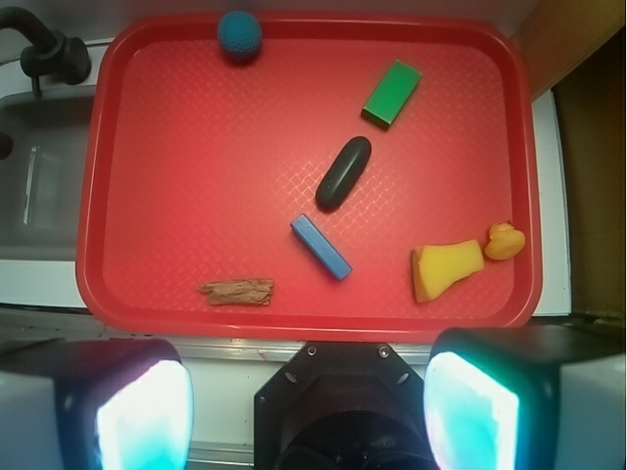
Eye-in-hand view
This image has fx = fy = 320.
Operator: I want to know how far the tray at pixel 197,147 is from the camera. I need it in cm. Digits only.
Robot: 31.1
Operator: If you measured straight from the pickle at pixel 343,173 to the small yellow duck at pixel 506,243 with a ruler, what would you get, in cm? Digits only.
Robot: 15.6
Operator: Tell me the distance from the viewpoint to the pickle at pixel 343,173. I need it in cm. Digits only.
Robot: 28.2
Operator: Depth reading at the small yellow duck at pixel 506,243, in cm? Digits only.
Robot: 27.6
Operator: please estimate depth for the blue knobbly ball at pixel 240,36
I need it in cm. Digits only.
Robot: 29.4
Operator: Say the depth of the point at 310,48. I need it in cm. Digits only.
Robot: 31.8
